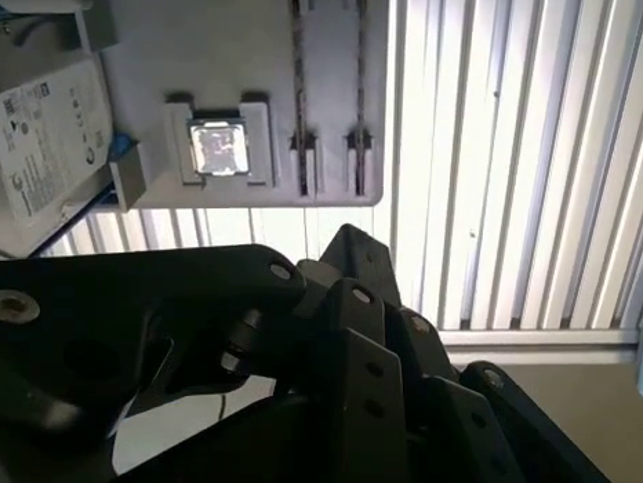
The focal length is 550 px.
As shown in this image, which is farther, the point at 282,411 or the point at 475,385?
the point at 475,385

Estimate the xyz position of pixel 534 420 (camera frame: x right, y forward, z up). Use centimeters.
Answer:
(4.2, 10.3, -3.5)

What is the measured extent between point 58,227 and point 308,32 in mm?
176

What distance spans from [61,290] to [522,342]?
0.409m

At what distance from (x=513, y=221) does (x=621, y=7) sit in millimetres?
144

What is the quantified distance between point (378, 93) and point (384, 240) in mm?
107

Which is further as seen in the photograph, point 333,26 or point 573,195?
point 573,195

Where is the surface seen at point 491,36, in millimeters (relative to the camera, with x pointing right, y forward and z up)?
(102, 328, 122)

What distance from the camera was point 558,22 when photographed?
1.060 feet

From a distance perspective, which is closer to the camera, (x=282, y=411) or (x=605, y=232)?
(x=282, y=411)

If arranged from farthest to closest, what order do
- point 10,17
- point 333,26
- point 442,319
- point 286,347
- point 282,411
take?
point 442,319 → point 333,26 → point 10,17 → point 286,347 → point 282,411

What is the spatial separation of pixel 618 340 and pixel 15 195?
1.396 ft

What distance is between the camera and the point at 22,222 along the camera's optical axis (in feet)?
0.844

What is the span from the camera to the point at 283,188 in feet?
1.202

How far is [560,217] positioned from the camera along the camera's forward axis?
0.382 meters

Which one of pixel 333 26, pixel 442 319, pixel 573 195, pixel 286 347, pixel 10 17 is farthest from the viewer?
pixel 442 319

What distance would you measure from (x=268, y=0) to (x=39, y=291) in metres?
0.278

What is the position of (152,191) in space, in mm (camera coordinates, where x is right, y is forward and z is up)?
(-114, 375, 34)

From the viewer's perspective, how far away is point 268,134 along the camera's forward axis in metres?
0.345

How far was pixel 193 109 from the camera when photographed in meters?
0.346

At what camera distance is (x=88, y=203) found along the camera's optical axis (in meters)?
0.322

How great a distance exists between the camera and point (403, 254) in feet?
1.312

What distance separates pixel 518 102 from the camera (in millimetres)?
346
